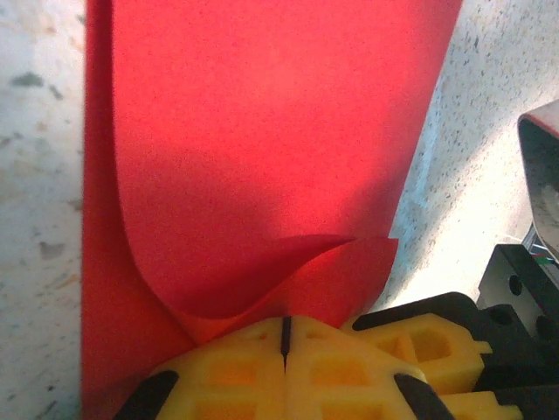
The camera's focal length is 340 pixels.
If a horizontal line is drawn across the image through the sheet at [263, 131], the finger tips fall below it.
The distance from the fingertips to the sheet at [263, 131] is 6 centimeters.
